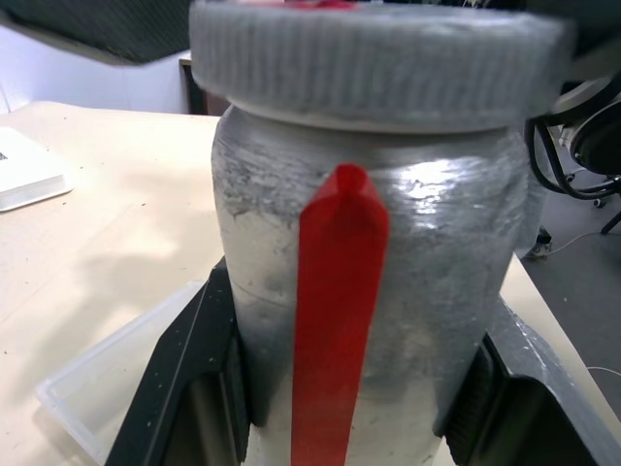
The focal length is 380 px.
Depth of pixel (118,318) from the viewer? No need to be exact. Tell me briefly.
259 mm from the camera.
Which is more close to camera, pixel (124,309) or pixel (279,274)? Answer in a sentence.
Pixel (279,274) is the nearer one.
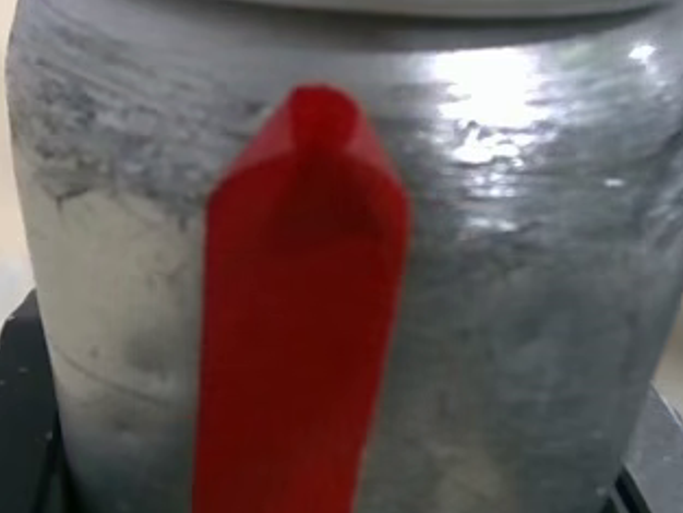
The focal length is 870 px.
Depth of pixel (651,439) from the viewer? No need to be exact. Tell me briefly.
71 mm from the camera.
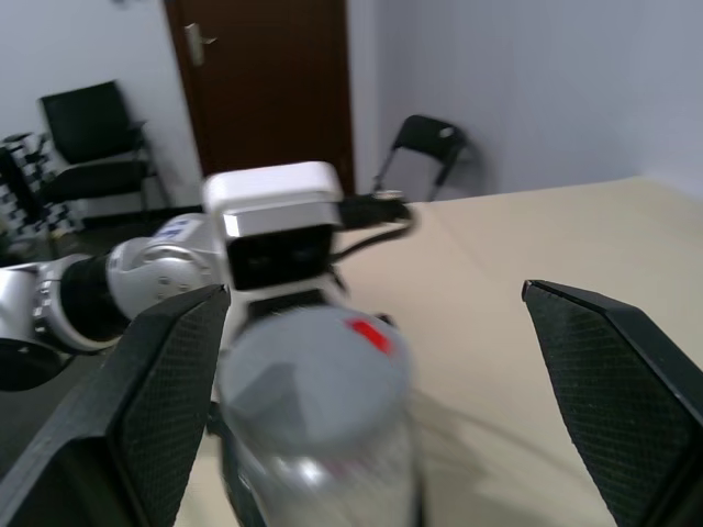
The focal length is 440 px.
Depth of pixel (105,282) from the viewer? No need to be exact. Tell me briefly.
256 mm from the camera.
